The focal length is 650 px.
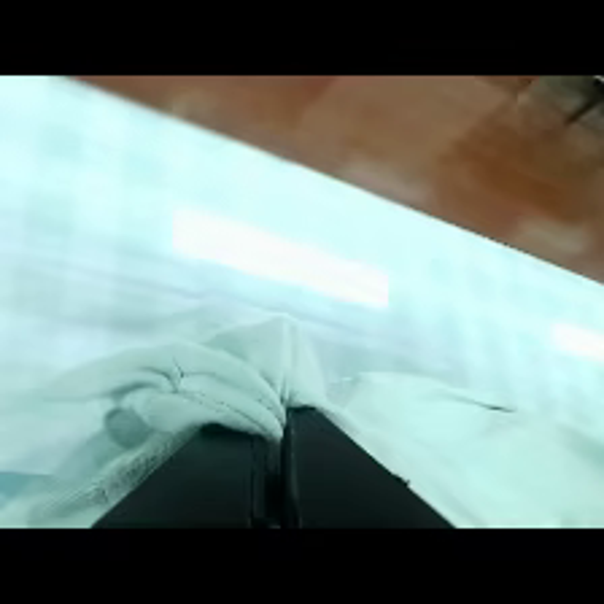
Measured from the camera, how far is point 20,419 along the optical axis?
17.52 inches

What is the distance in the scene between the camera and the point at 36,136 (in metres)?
0.56

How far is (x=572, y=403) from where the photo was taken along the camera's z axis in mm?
836

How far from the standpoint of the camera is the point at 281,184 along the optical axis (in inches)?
27.72

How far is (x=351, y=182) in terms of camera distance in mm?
776

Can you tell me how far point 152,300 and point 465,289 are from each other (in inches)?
16.73

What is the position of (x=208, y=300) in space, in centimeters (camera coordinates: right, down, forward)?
(-6.6, -1.1, 58.7)

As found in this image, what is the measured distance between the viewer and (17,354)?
47.0 centimetres

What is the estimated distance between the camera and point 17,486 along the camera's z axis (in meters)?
0.42

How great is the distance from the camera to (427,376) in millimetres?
705

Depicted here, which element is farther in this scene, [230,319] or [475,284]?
[475,284]

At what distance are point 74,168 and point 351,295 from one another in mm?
306

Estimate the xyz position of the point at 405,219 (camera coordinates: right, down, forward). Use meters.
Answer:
(0.154, -0.115, 0.804)

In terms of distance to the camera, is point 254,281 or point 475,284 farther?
point 475,284

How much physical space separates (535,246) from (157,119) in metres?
0.58

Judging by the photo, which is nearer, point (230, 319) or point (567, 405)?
point (230, 319)

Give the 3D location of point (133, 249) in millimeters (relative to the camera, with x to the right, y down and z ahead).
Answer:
(-130, -56, 569)

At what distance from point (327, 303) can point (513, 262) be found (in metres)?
0.36

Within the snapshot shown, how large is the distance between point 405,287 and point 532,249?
0.30 m

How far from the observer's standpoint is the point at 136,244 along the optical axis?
1.877 ft

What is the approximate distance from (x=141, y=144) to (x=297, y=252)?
0.19 m
